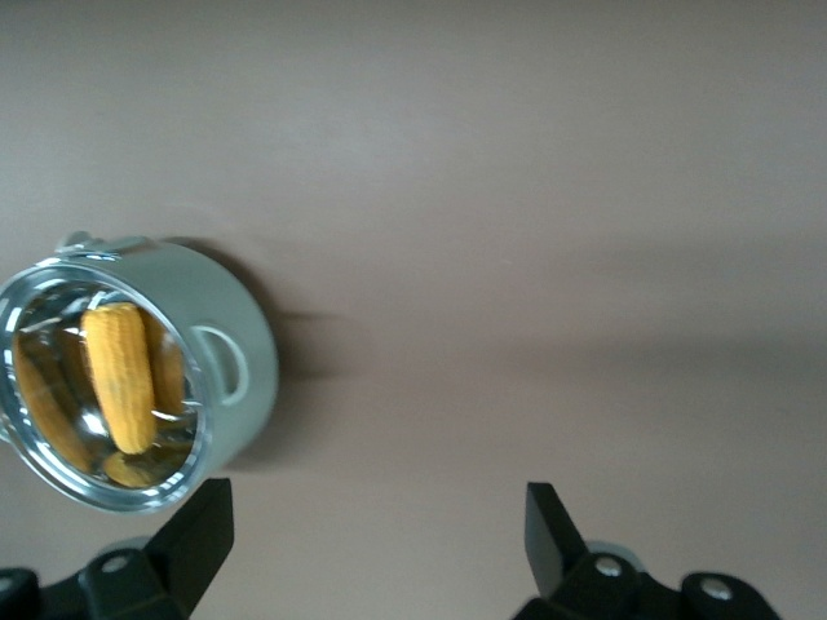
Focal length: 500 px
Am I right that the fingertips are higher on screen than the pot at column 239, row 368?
no
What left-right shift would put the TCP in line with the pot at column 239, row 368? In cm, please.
14.7 centimeters to the left
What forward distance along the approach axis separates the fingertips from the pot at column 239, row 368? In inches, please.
11.3 inches
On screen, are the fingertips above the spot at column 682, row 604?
yes
